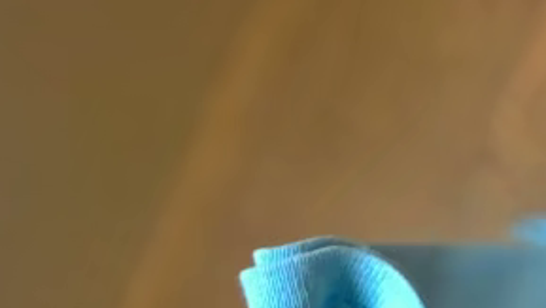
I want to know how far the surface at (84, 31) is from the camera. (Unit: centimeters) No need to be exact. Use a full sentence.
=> In camera coordinates, the surface at (84, 31) has a depth of 66 centimeters.
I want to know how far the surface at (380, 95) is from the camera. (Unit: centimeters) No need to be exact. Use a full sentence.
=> In camera coordinates, the surface at (380, 95) has a depth of 61 centimeters.
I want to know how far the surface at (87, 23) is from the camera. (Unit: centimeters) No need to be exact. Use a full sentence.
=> In camera coordinates, the surface at (87, 23) has a depth of 66 centimeters.
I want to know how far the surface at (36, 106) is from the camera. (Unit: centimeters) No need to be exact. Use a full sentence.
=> In camera coordinates, the surface at (36, 106) has a depth of 64 centimeters.
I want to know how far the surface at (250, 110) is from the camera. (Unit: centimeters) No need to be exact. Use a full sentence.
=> In camera coordinates, the surface at (250, 110) has a depth of 72 centimeters.
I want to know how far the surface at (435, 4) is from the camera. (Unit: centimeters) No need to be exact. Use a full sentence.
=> In camera coordinates, the surface at (435, 4) has a depth of 60 centimeters.
